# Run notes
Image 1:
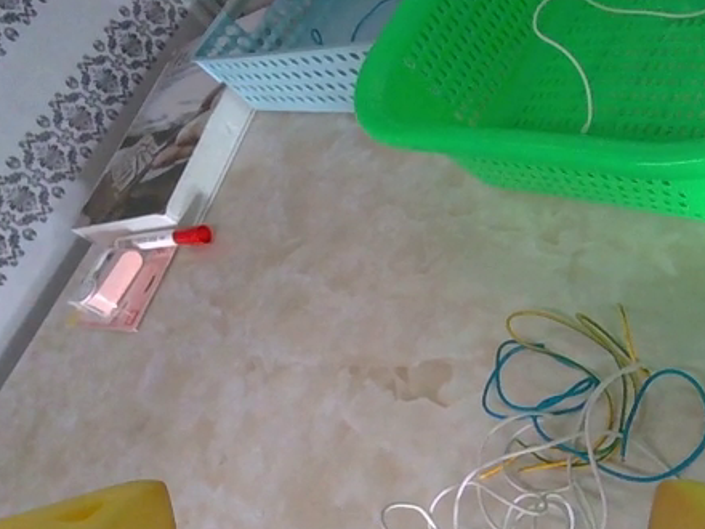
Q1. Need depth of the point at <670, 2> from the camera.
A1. 38.4 cm

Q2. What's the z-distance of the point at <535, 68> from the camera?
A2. 42.5 cm

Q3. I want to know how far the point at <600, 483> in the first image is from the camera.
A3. 26.5 cm

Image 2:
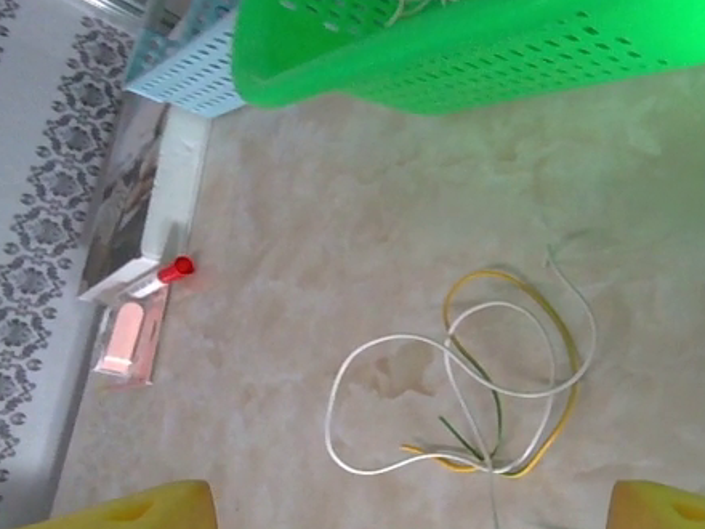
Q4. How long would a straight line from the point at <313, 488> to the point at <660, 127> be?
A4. 23.5 cm

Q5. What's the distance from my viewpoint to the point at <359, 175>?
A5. 37.7 cm

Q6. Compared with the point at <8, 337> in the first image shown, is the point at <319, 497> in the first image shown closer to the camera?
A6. Yes

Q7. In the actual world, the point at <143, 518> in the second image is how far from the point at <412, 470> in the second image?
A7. 20.8 cm

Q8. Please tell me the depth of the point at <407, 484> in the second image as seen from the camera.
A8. 27.1 cm

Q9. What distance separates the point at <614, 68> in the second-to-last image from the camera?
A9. 38.3 cm

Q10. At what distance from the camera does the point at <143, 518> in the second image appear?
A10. 7.9 cm

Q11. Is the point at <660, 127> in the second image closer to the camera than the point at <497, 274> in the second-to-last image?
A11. Yes

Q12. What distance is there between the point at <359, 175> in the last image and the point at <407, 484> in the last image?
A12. 18.3 cm

